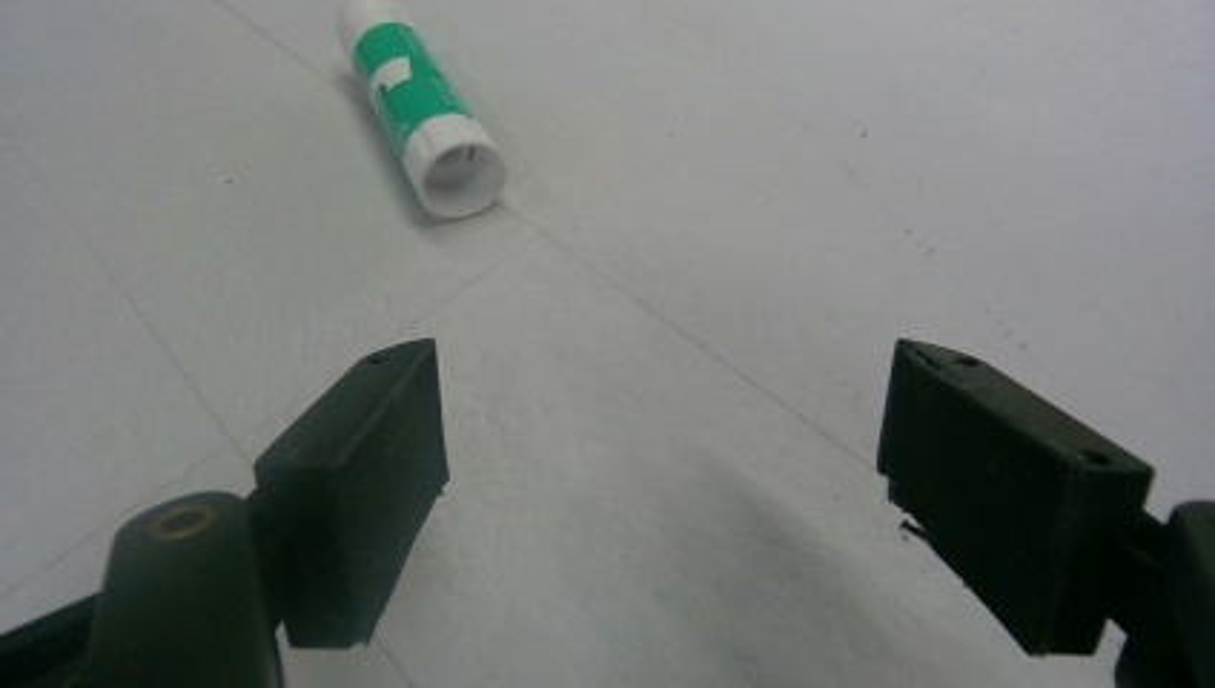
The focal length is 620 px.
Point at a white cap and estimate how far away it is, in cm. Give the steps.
Position in the image: (454, 159)
Endpoints: (431, 118), (477, 211)
Span in the image = sqrt((477 - 431)**2 + (211 - 118)**2) = 104 px
Physical span ~ 2.7 cm
Depth = focal length * physical span / span in the image = 620 * 2.7 / 104 = 16.1 cm
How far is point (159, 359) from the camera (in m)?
0.150
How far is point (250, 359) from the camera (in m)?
0.149
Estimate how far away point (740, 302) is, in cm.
16.1
